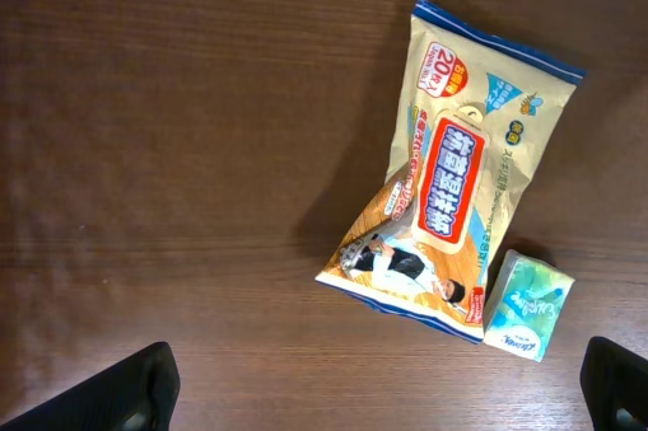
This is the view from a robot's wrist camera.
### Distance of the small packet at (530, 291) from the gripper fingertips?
249 mm, roughly.

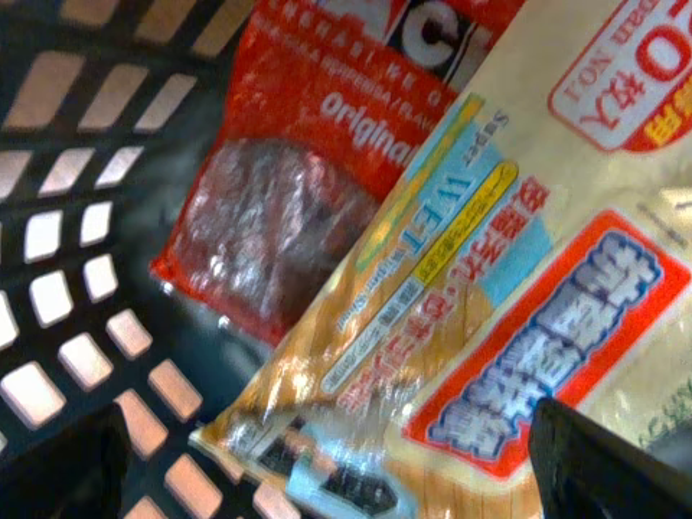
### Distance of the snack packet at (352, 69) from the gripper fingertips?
89 mm, roughly.

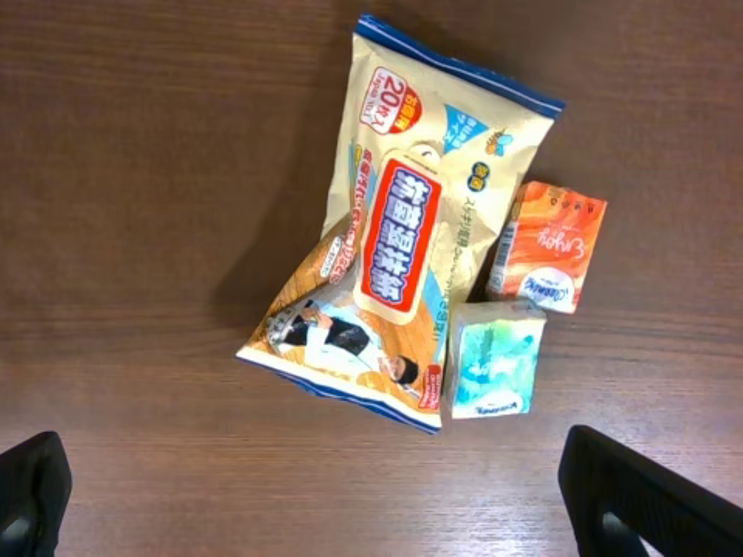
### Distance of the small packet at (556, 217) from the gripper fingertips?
274 mm, roughly.

